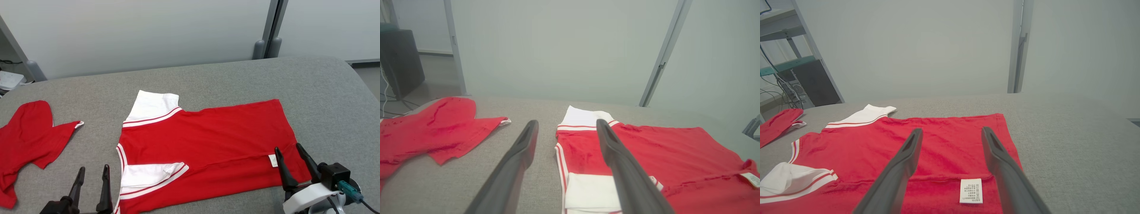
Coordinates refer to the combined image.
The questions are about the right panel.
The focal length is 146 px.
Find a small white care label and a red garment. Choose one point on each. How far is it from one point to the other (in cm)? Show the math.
Small white care label: pixel (970, 190), depth ≈ 17.5 cm
Red garment: pixel (950, 148), depth ≈ 24.5 cm
Gap across the image ≈ 4.4 cm
Depth gap = 24.5 - 17.5 = 7.0 cm
Distance = sqrt(gap across the image^2 + depth gap^2) = sqrt(4.4^2 + 7.0^2) = 8.3 cm
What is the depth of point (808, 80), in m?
1.285
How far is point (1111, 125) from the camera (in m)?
0.266
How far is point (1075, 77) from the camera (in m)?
0.646
